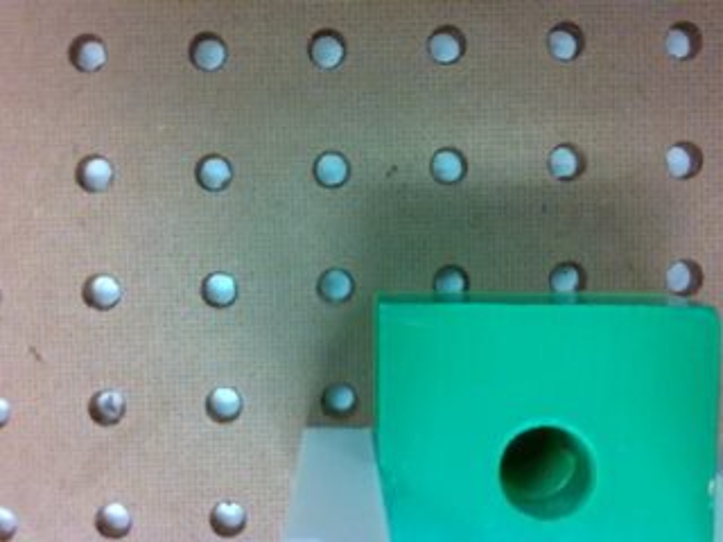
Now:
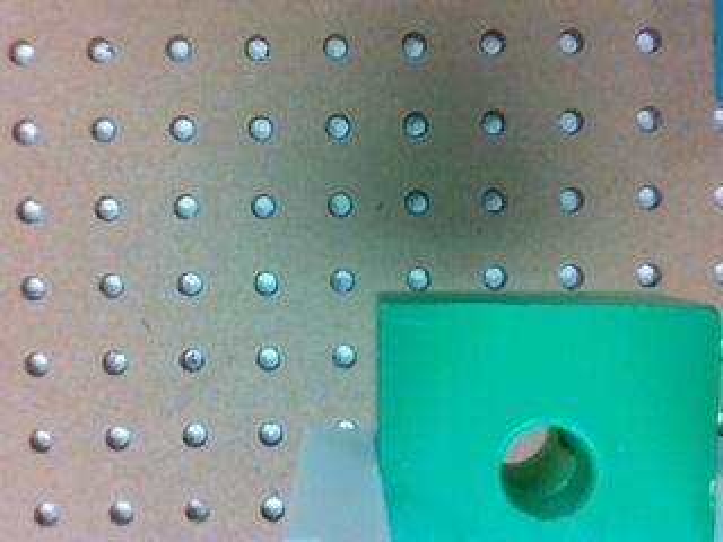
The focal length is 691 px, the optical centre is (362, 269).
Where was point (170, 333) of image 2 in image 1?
[73, 366]
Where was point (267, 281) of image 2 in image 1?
[222, 286]
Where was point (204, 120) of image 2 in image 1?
[121, 39]
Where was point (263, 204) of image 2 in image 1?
[213, 169]
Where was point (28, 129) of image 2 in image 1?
out of view
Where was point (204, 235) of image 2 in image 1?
[123, 217]
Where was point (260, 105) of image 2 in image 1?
[208, 14]
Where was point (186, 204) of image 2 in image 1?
[95, 170]
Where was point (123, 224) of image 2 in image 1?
[0, 201]
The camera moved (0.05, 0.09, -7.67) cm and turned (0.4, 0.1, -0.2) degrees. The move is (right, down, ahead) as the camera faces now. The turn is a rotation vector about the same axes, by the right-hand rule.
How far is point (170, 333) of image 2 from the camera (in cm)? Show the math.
In image 1: (73, 366)
Lens distortion: small
Corrected for the turn = (73, 366) rotated by (-0.4, -0.1, 0.2) degrees = (71, 370)
Disparity in x = 71 - 170 = -99 px
Pixels from centre = 71 - 362 = -291 px
Depth = (focal length × move right - pixels from centre × move ahead) / disparity = (691 × 0.05 - (-291) × (-7.67)) / (-99) = (34.55 - 2231.97) / (-99) = -2197.42 / (-99) = 22.2 cm
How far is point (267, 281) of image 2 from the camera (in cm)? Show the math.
In image 1: (222, 286)
Lens distortion: small
Corrected for the turn = (222, 286) rotated by (-0.4, -0.1, 0.2) degrees = (221, 290)
Disparity in x = 221 - 267 = -46 px
Pixels from centre = 221 - 362 = -141 px
Depth = (focal length × move right - pixels from centre × move ahead) / disparity = (691 × 0.05 - (-141) × (-7.67)) / (-46) = (34.55 - 1081.47) / (-46) = -1046.92 / (-46) = 22.8 cm
